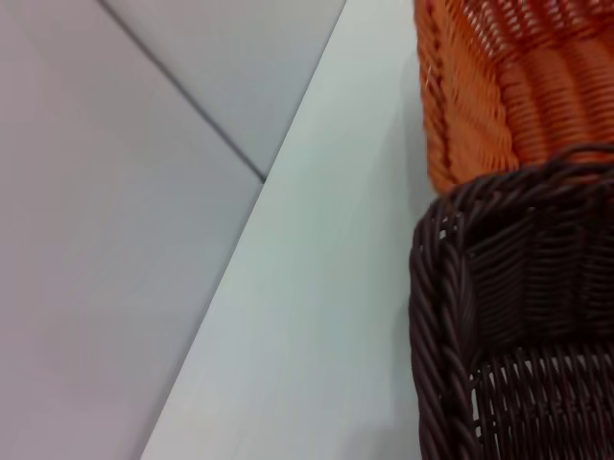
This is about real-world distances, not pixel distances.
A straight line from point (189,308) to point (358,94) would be 215 millimetres long.
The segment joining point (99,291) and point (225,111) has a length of 164 millimetres.
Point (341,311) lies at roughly 380 millimetres from the camera.
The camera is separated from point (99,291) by 361 millimetres.
